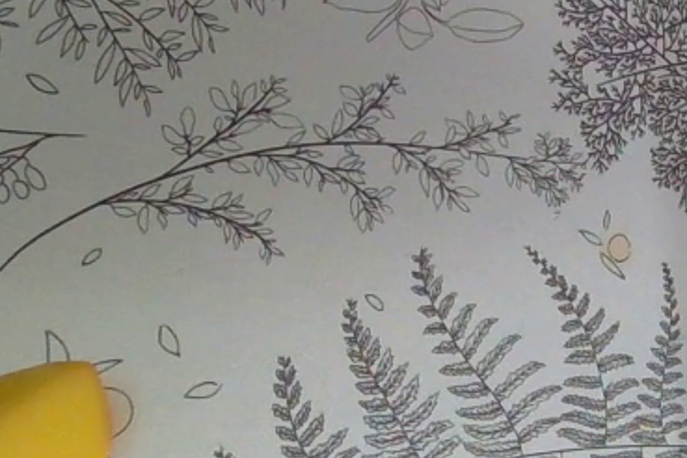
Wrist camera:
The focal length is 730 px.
Operator check: the paper at pixel (287, 2) left or right of TCP? Use a full sentence. -> To reach the paper at pixel (287, 2), the hand has to go left.
Teleop check — nudging the hand 10 centimeters forward, would it still be short of the paper at pixel (287, 2)? (yes/no) -> no
Tell me the up/down offset of the paper at pixel (287, 2) relative to the end effector's line of sight in the wrist image. Report lengths in centimeters. Use a full sentence. -> From the hand camera's perspective, the paper at pixel (287, 2) is offset from the gripper centerline by 2.7 centimeters up.
